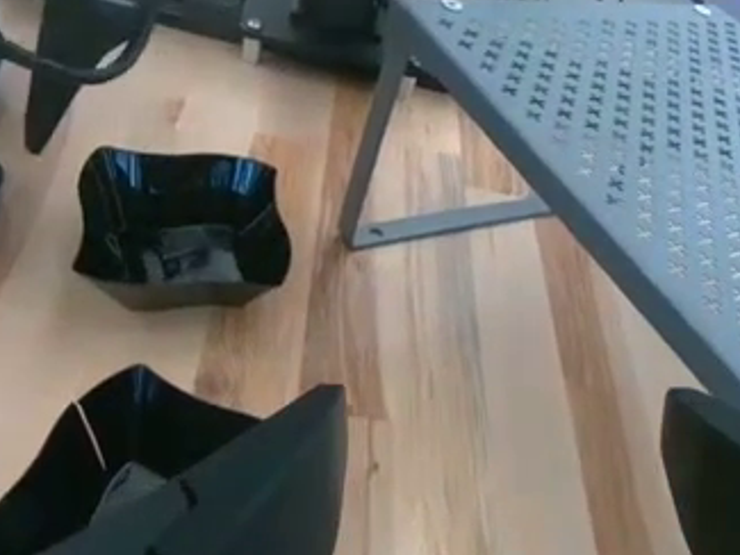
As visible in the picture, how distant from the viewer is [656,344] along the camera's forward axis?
0.407m

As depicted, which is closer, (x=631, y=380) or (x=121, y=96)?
(x=631, y=380)

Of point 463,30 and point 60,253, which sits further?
point 60,253

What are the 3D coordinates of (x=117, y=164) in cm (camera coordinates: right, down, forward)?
(-12.0, -5.4, 37.0)

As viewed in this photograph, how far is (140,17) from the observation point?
0.341m

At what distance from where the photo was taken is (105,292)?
32.5cm

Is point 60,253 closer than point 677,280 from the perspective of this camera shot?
No

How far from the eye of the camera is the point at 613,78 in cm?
31.2

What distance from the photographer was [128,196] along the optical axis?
1.236 feet

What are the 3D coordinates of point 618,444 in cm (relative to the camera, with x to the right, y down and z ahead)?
(12.1, 8.2, 34.9)

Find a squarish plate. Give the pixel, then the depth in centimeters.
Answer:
(108, 471), 28.0 centimeters

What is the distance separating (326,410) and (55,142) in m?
0.369

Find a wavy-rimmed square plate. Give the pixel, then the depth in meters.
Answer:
[181,221], 0.389 meters

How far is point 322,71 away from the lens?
53.6 centimetres

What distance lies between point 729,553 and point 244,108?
0.439 m

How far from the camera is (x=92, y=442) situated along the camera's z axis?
273 mm

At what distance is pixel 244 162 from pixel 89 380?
0.438ft

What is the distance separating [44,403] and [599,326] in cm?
27.9

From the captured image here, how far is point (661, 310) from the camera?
216mm
